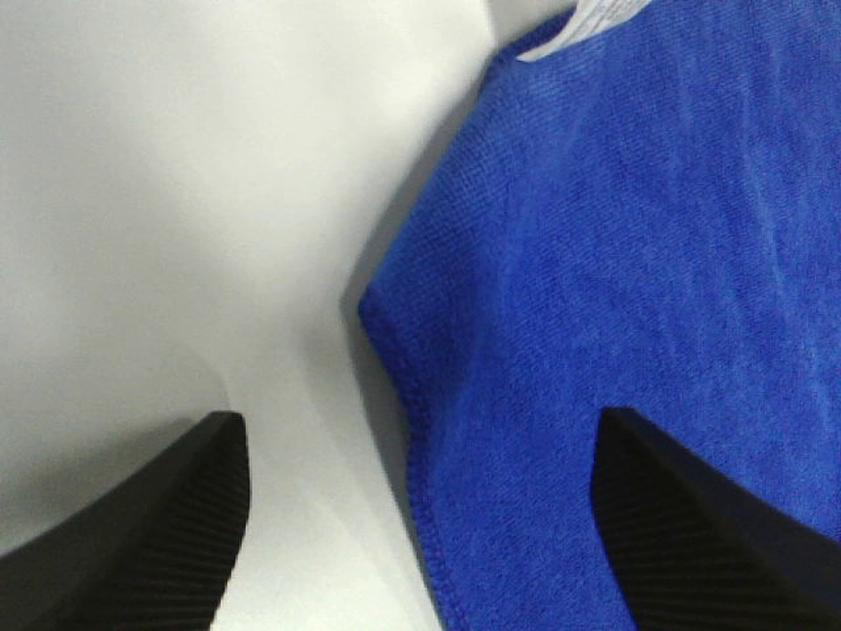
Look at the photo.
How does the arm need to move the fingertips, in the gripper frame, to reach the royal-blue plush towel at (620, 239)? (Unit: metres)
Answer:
Right by 0.056 m, up by 0.022 m, forward by 0.067 m
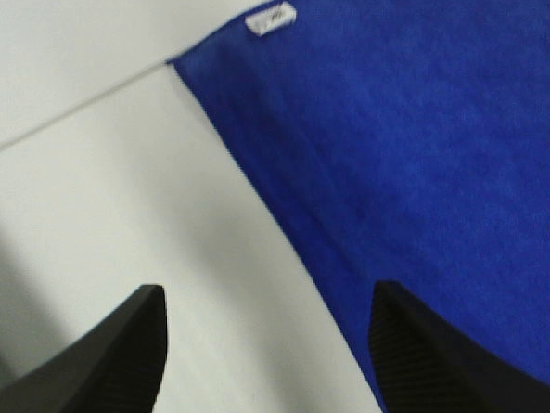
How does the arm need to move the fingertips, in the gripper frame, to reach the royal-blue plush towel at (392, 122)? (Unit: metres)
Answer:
Right by 0.085 m, up by 0.011 m, forward by 0.195 m
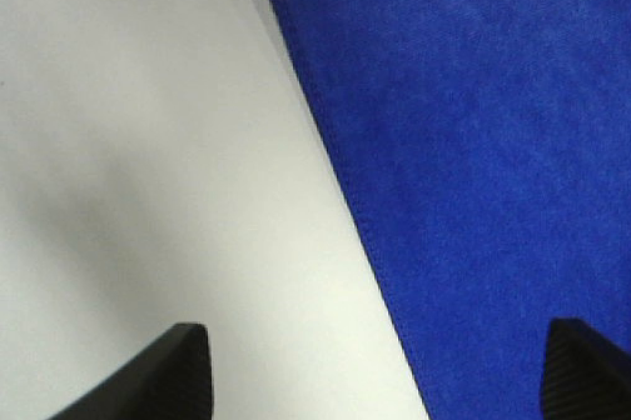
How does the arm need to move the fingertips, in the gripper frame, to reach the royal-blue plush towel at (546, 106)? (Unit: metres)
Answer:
Right by 0.076 m, up by 0.017 m, forward by 0.161 m
